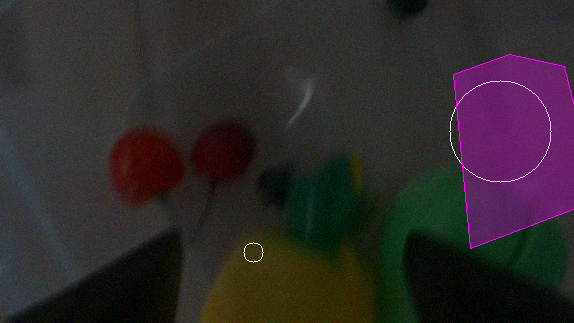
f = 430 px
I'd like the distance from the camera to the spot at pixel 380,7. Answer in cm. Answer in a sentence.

The picture puts the spot at pixel 380,7 at a depth of 16.5 centimeters.

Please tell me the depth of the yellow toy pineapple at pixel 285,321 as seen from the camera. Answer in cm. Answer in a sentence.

The z-distance from the camera to the yellow toy pineapple at pixel 285,321 is 11.1 centimeters.

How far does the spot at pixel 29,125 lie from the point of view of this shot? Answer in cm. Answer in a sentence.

The range from the camera to the spot at pixel 29,125 is 15.7 centimeters.

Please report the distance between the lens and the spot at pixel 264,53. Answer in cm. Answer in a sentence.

The spot at pixel 264,53 sits 16.2 centimeters from the camera.

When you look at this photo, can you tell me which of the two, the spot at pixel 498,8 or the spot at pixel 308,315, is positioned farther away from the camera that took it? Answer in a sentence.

Measured from the camera, the farther of the spot at pixel 498,8 and the spot at pixel 308,315 is the spot at pixel 498,8.

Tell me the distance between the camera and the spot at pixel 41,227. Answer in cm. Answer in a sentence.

The spot at pixel 41,227 lies at roughly 15.2 centimeters from the camera.

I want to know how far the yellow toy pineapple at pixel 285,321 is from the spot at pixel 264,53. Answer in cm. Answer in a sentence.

As the crow flies, the yellow toy pineapple at pixel 285,321 to the spot at pixel 264,53 is 9.8 centimeters.

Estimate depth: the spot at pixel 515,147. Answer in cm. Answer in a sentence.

The camera sees the spot at pixel 515,147 at a depth of 16.0 centimeters.

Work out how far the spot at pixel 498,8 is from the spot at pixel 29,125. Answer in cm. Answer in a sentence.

The distance from the spot at pixel 498,8 to the spot at pixel 29,125 is 18.3 centimeters.

